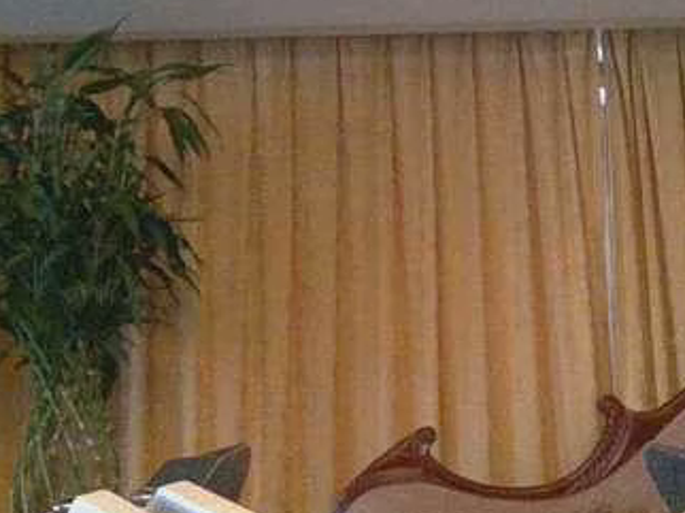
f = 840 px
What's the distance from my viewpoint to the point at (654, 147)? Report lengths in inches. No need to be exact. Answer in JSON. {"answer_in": 123}
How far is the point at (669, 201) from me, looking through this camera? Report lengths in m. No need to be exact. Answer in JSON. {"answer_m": 3.08}
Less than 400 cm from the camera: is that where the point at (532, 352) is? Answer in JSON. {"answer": true}
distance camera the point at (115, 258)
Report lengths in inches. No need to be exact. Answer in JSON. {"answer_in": 96}
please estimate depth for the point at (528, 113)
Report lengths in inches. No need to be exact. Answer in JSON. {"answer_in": 124}
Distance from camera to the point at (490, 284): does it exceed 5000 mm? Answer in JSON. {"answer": false}
